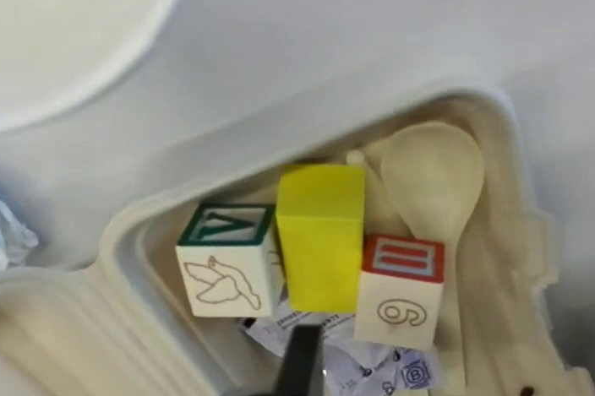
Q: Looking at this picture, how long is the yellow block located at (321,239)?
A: I'd say 5.6 cm.
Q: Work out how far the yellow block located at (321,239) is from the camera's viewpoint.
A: Around 21.6 cm.
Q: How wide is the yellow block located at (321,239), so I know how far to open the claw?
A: Roughly 2.9 cm.
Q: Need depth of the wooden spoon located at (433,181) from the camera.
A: 22.5 cm.
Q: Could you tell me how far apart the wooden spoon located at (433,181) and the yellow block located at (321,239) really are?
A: Close to 4.6 cm.
